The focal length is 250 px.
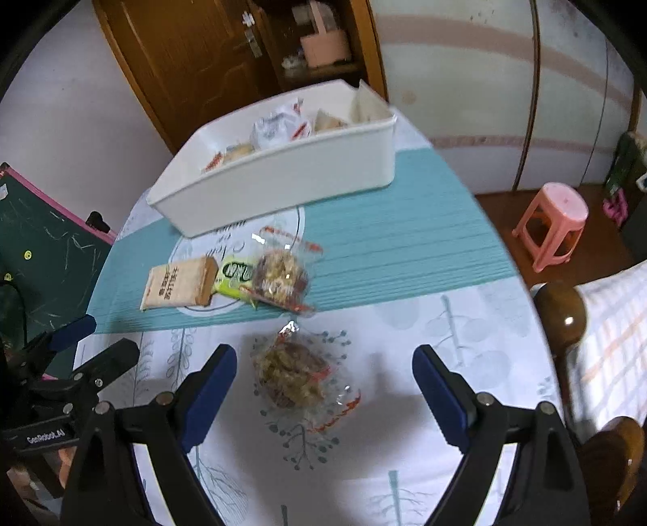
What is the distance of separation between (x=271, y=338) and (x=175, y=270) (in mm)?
163

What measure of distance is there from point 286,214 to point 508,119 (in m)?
1.159

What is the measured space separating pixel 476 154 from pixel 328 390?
3.957 ft

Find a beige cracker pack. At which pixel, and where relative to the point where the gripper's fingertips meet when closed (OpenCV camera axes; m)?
[180, 283], offset (-0.166, -0.031, 0.122)

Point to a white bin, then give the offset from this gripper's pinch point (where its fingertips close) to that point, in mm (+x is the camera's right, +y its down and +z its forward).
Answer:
(283, 178), offset (-45, -144, 119)

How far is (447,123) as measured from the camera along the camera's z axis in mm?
773

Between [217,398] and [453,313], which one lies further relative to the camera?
[453,313]

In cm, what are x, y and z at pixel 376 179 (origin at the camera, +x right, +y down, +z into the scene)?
(5.9, -11.1, 25.8)

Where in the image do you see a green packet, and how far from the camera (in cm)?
(233, 275), 23.1 cm

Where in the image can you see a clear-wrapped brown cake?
(281, 277)

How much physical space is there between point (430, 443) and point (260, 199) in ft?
0.946

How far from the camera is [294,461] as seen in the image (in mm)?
145

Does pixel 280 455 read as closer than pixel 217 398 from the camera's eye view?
No

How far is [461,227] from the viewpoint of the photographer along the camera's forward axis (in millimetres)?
219

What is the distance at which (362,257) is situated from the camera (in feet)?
0.747

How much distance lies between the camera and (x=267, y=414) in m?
0.170

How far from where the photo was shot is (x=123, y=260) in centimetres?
35.8

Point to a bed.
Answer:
(611, 336)

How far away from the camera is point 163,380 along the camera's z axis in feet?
0.674

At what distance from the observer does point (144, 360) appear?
0.225 meters

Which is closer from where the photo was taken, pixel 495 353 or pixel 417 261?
pixel 495 353

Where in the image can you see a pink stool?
(554, 223)

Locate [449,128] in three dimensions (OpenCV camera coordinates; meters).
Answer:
(0.519, -0.624, 0.790)
